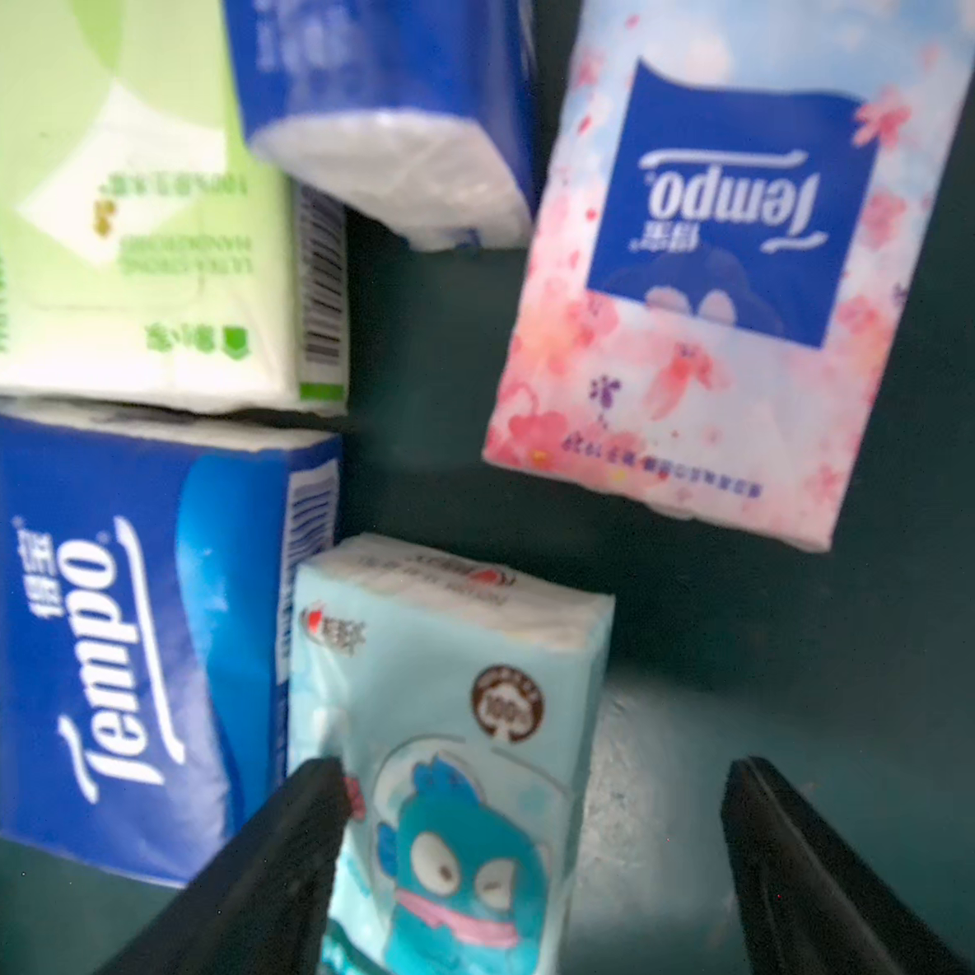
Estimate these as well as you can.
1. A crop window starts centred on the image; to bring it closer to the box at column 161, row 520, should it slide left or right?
Left
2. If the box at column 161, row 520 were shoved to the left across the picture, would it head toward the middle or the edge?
The edge
